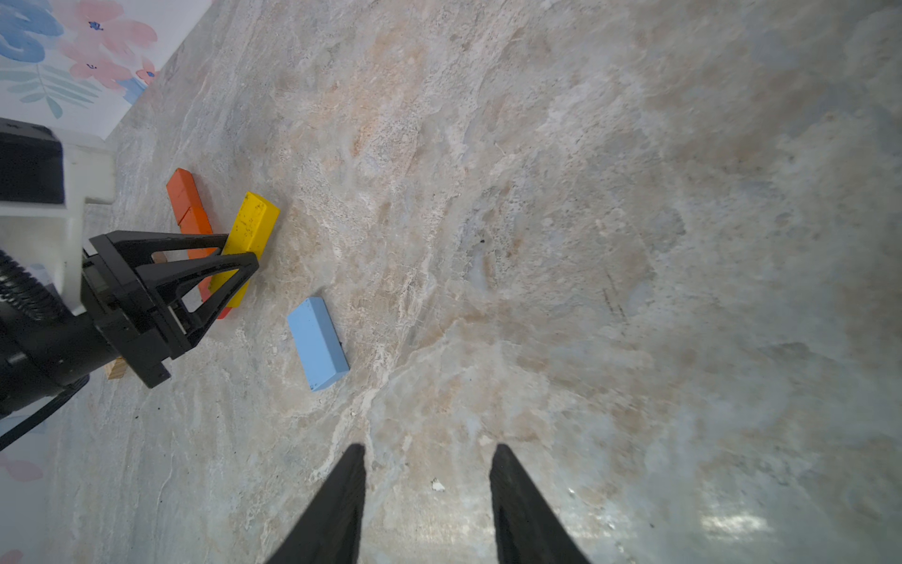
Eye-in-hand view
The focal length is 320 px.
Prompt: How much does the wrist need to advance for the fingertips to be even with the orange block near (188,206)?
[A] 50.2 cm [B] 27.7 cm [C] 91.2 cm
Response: [B] 27.7 cm

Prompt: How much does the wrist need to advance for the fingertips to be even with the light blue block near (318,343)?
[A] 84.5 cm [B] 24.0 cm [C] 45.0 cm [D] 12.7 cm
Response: [D] 12.7 cm

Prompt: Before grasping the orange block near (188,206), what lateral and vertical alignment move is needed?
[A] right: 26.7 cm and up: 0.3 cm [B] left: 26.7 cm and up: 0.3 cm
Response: [B] left: 26.7 cm and up: 0.3 cm

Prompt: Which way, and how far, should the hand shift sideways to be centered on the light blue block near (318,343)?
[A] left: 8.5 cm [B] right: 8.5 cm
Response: [A] left: 8.5 cm

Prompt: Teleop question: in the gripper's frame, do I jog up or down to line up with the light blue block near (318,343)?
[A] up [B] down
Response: [B] down

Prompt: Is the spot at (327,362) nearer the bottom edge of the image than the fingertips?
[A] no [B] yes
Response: [A] no

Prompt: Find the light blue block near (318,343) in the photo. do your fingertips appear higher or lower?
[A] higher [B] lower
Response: [B] lower

